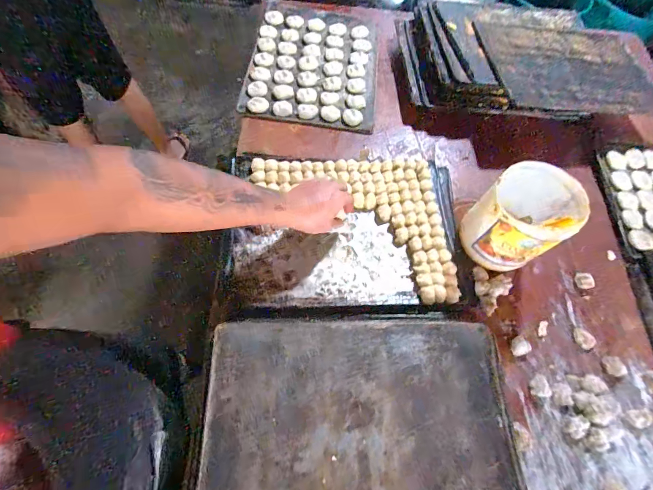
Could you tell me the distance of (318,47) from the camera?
88.4cm

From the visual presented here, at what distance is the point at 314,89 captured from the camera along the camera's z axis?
81.5 centimetres

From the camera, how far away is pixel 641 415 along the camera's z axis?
1.769ft

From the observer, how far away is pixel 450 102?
775 mm

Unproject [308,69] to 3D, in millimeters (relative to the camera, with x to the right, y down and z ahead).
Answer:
(-47, -449, 836)

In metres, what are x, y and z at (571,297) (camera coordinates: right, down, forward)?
(0.476, 0.101, 0.633)

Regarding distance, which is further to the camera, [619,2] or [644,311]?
[619,2]

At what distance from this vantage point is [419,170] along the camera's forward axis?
2.293 ft

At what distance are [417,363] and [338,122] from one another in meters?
0.558

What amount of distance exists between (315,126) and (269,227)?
294 millimetres

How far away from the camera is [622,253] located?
66.9 cm

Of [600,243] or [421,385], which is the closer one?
[421,385]

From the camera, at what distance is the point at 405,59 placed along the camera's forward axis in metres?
0.848

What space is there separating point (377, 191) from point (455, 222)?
0.580 ft

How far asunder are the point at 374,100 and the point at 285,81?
228 mm

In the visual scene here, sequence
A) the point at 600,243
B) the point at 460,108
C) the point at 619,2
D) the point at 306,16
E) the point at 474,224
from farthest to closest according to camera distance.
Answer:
the point at 619,2 > the point at 306,16 > the point at 460,108 > the point at 600,243 > the point at 474,224

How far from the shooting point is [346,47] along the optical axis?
0.893m

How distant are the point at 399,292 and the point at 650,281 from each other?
508 millimetres

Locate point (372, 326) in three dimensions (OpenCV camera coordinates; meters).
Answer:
(0.078, 0.137, 0.547)

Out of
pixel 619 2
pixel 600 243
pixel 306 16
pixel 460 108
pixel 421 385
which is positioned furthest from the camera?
pixel 619 2

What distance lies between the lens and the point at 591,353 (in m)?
0.588

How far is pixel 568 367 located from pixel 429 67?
71.5 centimetres

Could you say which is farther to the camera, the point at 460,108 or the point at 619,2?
the point at 619,2
